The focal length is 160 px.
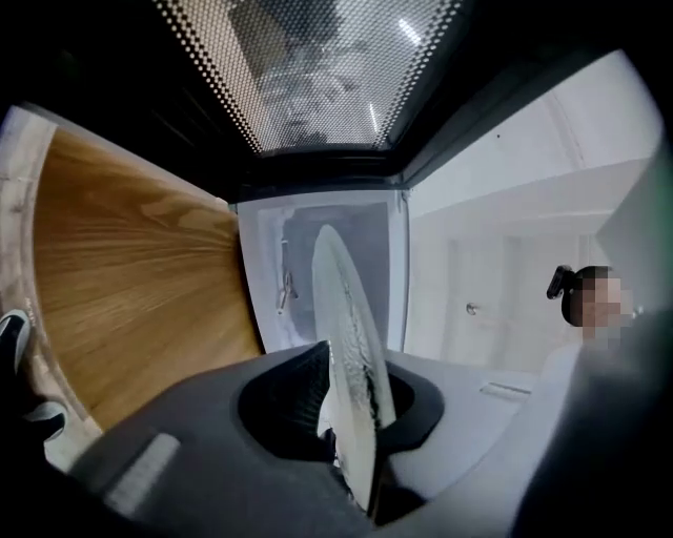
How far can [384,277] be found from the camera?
21.3 centimetres

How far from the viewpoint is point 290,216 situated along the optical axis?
18.4 cm

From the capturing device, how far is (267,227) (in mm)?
182

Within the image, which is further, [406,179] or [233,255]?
[233,255]

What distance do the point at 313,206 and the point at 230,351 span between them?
205mm

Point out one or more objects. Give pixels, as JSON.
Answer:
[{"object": "plate", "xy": [352, 357]}]

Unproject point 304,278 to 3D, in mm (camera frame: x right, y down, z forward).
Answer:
(-44, 16, 205)

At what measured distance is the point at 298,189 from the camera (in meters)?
0.16

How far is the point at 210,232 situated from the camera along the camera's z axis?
5.77 inches

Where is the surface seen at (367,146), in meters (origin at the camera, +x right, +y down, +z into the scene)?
(0.025, -0.101, 0.114)

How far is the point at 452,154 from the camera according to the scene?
9.5cm

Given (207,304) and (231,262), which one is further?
(231,262)

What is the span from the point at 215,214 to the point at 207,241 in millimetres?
33

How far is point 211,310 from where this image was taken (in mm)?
142

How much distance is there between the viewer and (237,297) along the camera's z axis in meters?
0.19

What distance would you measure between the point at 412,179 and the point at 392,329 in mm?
206

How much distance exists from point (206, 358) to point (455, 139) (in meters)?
0.28

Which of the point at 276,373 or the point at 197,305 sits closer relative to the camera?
the point at 276,373
